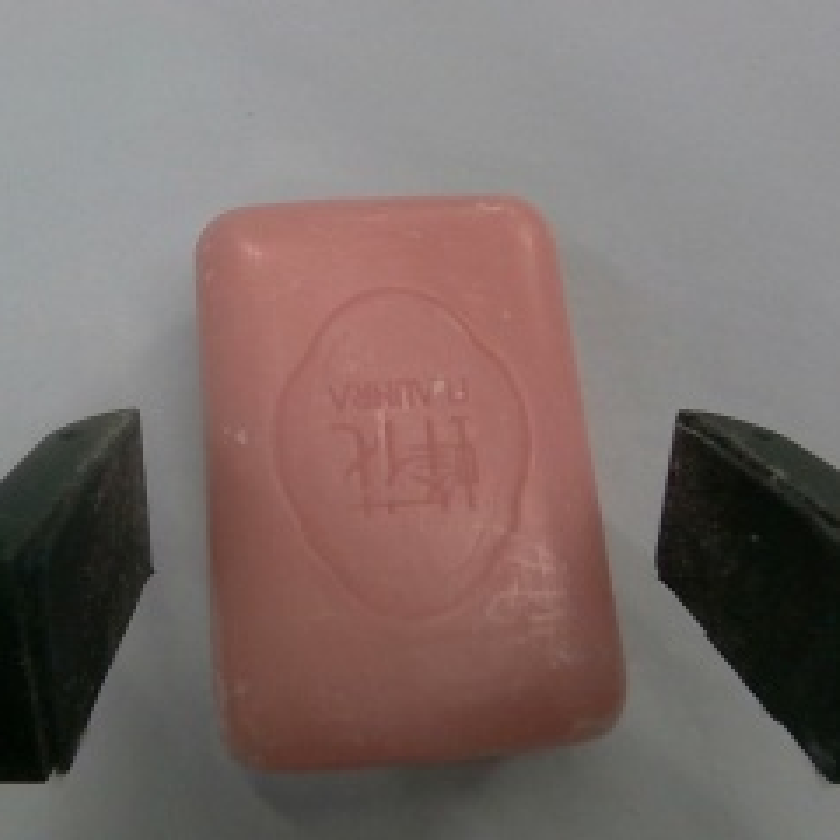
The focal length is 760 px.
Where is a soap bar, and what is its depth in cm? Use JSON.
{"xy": [400, 474], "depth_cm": 9.5}
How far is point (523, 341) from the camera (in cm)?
10.0
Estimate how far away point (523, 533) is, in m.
0.094
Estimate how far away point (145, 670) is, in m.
0.116
